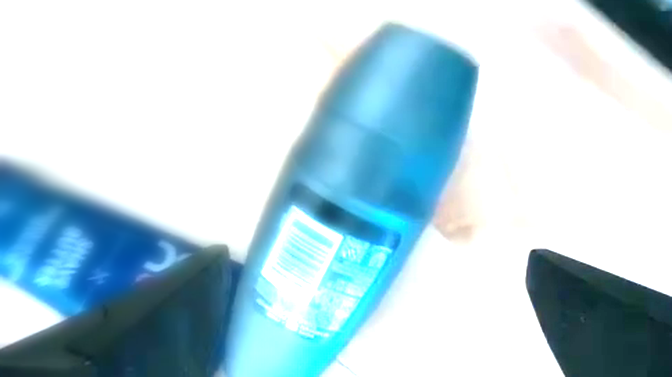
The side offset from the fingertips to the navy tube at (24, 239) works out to 0.108m to the left.
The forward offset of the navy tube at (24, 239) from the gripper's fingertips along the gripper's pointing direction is 0.027m.
